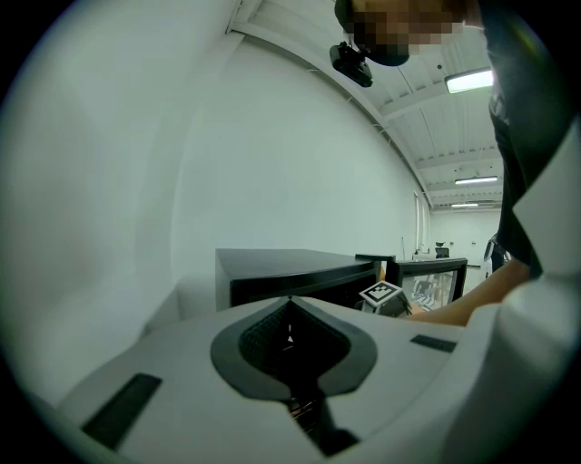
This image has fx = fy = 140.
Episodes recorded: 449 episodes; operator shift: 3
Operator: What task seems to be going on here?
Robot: Using a boxy appliance with a hand-held gripper
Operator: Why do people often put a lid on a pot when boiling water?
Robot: A lid keeps the heat in, so the water boils faster.
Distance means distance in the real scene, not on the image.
Operator: Pixel (212, 184) is how far from pixel (305, 214)? Answer in a sentence.
Robot: Pixel (305, 214) and pixel (212, 184) sit about 52.4 centimetres from each other.
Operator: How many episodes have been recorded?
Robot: 449 episodes have been recorded.
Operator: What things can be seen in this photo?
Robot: There is a dark boxy appliance with its door open, a person wearing a head-mounted device, a gripper with a black-and-white marker, a white wall and ceiling lights.
Operator: Roughly how far is the appliance at pixel (290, 273) from pixel (320, 246) in the actual scene? Answer in a sentence.
Robot: Pixel (320, 246) lies at a distance from the appliance at pixel (290, 273) of about 73.8 centimetres.
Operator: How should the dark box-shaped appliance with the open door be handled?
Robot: Move its open door gently and keep fingers clear of the hinge and edges.
Operator: In this picture, how far from the camera is pixel (305, 214)? Answer in a sentence.
Robot: The distance between the camera and pixel (305, 214) comes out to 81.9 centimetres.
Operator: Checking: how far is the appliance at pixel (290, 273) from my camera right now? Answer in a sentence.
Robot: The appliance at pixel (290, 273) has a depth from the camera of 17.9 centimetres.
